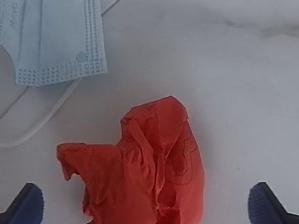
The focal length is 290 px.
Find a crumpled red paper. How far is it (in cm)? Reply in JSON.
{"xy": [146, 157], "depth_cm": 10.6}
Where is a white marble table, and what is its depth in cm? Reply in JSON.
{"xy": [287, 92], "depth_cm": 13.6}
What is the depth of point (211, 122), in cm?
13.6
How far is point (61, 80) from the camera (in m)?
0.143
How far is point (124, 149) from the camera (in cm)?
10.7
